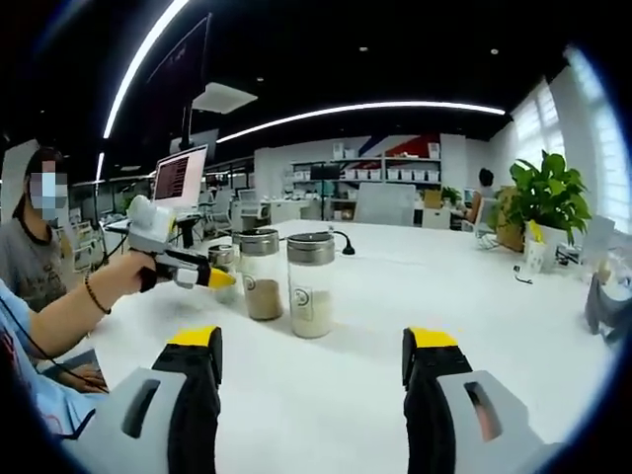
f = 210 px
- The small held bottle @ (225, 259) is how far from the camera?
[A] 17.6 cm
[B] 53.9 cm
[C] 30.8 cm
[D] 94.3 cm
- C
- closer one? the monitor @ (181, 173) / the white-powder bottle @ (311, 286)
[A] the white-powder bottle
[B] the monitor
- A
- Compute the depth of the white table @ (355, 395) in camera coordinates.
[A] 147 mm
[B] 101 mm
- A
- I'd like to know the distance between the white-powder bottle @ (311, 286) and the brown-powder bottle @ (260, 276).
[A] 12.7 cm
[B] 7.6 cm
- B
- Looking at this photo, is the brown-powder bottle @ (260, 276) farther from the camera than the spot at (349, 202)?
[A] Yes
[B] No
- B
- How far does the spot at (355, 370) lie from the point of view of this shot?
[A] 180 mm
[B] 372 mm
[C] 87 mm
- A
